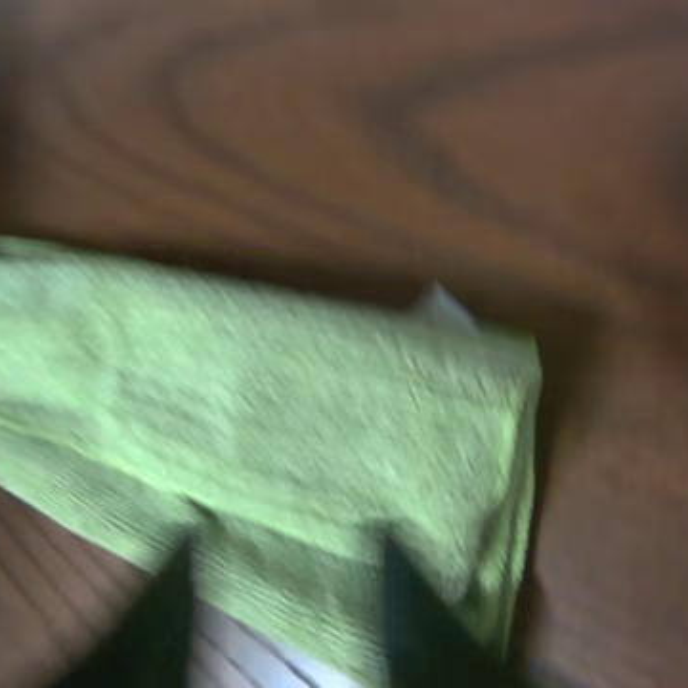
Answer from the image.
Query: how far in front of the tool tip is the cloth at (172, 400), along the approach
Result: 4.1in
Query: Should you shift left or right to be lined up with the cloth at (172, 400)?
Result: left
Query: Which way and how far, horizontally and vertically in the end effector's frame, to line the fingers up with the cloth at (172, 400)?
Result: 1.4in left; 1.2in down
